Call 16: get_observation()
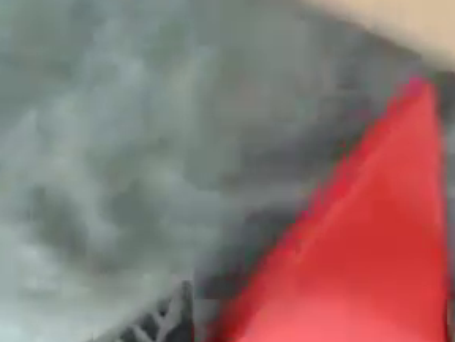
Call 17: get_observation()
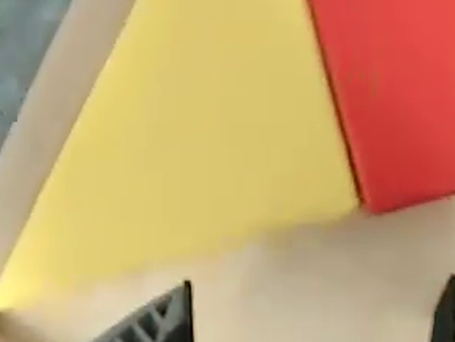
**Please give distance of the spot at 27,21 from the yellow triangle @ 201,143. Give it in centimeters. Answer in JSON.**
{"estimate_cm": 3.6}

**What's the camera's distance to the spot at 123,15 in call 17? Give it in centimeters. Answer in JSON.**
{"estimate_cm": 11.7}

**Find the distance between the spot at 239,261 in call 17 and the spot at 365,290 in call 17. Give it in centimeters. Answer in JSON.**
{"estimate_cm": 2.2}

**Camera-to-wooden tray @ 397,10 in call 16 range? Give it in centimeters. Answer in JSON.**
{"estimate_cm": 10.0}

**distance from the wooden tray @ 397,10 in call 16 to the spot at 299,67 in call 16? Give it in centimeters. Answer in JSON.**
{"estimate_cm": 1.6}

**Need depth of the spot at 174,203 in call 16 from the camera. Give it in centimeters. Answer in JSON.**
{"estimate_cm": 11.5}

